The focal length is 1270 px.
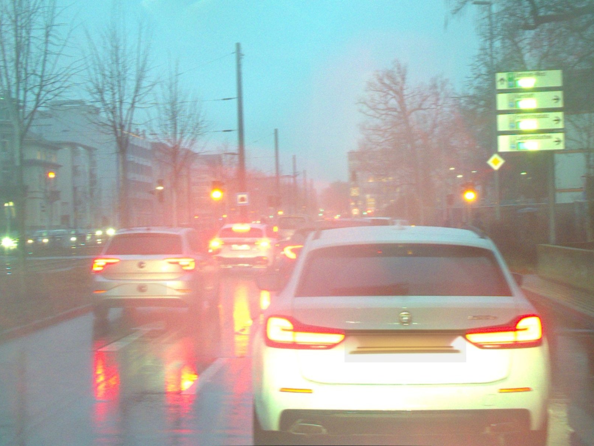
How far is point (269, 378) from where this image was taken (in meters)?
7.19

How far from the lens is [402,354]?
7.10 meters

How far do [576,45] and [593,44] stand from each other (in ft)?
1.50

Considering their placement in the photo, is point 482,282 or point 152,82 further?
point 152,82

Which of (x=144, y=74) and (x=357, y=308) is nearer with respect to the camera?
(x=357, y=308)

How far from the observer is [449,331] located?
7.11m

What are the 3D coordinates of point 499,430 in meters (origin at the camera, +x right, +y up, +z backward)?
(1.12, -1.14, -7.05)

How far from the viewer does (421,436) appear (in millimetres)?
7048

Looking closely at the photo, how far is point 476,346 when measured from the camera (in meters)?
7.08

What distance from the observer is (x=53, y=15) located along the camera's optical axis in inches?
916

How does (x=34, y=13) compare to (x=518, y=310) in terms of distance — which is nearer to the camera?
(x=518, y=310)

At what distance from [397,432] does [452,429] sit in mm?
304

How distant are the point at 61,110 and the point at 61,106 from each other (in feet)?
0.69

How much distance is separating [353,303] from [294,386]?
1.87 ft

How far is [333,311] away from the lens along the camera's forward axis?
23.5 ft

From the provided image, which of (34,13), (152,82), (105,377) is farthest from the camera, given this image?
(152,82)

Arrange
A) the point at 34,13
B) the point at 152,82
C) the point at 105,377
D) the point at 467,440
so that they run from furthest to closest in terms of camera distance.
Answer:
the point at 152,82 → the point at 34,13 → the point at 105,377 → the point at 467,440

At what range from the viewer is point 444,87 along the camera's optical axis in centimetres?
3462

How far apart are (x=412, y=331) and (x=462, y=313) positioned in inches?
11.7

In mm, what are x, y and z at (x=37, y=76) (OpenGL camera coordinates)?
(-4672, 2613, -22975)

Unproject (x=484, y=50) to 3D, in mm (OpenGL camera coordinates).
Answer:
(5080, 4648, -34411)

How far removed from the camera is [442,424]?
709 cm

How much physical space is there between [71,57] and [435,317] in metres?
17.6
